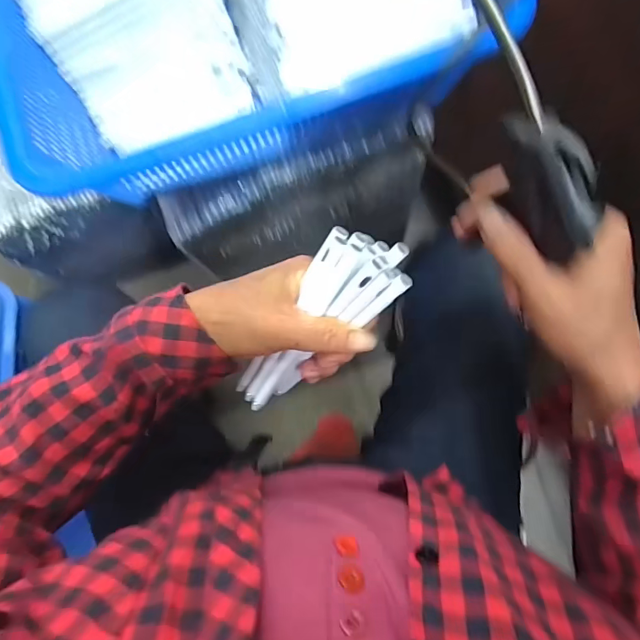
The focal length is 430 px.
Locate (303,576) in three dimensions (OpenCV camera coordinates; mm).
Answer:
(-8, 128, 213)

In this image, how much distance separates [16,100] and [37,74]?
6.0cm

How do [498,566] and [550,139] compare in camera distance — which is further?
[498,566]

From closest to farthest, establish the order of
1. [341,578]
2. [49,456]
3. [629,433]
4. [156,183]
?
[341,578]
[629,433]
[49,456]
[156,183]

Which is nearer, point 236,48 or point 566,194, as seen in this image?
point 566,194

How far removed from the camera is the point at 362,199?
0.609 metres

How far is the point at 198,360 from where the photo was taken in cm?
26.8

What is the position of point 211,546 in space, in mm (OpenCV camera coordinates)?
(-56, 118, 222)

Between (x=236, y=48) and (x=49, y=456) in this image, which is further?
(x=236, y=48)

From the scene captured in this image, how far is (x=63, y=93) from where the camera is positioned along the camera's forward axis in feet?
1.369

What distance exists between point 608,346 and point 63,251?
2.990ft

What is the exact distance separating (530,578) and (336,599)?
113mm

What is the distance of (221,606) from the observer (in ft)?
0.633

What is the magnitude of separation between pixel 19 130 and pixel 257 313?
10.60 inches

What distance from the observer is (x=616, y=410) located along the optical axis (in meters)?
0.241

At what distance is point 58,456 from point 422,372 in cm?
32.4

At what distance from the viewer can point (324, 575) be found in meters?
0.215

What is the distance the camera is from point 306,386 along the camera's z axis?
32.33 inches

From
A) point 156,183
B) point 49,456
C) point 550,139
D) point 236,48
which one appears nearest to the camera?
point 550,139

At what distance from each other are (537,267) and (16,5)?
51.2 centimetres

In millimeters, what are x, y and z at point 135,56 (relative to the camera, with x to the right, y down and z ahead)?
(-181, -258, 418)

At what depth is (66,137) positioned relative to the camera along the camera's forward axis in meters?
0.399

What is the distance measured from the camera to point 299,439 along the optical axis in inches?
32.37
